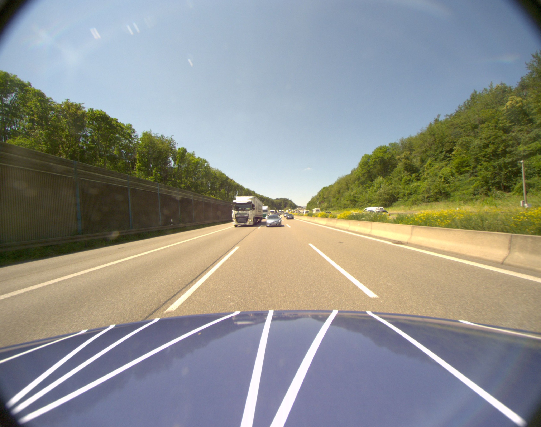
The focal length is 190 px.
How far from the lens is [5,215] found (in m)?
8.21

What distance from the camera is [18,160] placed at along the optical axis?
878 centimetres

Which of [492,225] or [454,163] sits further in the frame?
[454,163]

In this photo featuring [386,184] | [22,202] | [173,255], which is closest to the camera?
[173,255]

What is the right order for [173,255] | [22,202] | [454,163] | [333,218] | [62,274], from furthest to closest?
[454,163]
[333,218]
[22,202]
[173,255]
[62,274]

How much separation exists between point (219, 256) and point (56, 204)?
986cm

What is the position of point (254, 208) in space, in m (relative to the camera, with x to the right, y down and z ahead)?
(-2.27, -0.96, 25.21)

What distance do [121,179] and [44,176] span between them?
16.5 feet

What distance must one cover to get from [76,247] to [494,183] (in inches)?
2064

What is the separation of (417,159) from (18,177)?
7366 centimetres

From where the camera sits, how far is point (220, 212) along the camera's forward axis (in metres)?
40.0

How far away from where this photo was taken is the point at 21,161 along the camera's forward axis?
29.2 feet

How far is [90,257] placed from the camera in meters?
8.36

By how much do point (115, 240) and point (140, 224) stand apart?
4.00 m

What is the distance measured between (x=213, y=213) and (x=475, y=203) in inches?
1662

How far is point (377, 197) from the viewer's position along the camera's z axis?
58164 mm

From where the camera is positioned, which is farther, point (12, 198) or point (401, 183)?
point (401, 183)

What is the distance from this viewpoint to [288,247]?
29.6 ft

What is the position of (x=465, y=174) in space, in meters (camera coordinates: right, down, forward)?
(39.09, -8.34, 38.25)

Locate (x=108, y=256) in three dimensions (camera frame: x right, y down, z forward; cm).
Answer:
(-713, 181, 831)

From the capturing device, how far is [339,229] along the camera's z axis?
1692 cm

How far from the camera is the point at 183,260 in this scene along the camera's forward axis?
7227 millimetres

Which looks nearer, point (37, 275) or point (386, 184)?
point (37, 275)
